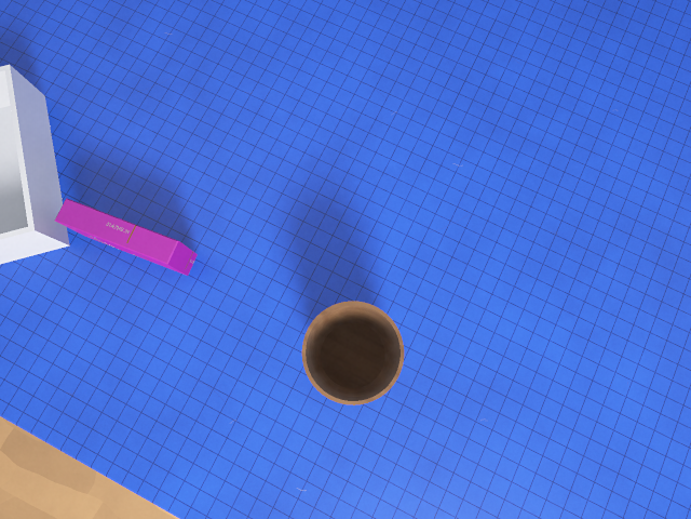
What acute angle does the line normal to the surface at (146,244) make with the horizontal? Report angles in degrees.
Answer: 90°
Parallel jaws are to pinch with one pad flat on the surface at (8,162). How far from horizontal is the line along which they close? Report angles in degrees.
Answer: 90°
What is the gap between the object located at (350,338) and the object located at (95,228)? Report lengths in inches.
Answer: 4.2 inches
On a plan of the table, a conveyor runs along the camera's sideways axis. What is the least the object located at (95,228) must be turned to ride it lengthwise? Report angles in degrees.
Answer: 21°
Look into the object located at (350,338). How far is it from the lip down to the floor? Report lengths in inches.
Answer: 2.8 inches
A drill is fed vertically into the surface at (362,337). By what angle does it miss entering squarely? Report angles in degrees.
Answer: 0°
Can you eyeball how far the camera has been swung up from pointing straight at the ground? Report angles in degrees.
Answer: 12°
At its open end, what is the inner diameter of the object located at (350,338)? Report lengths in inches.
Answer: 2.1 inches
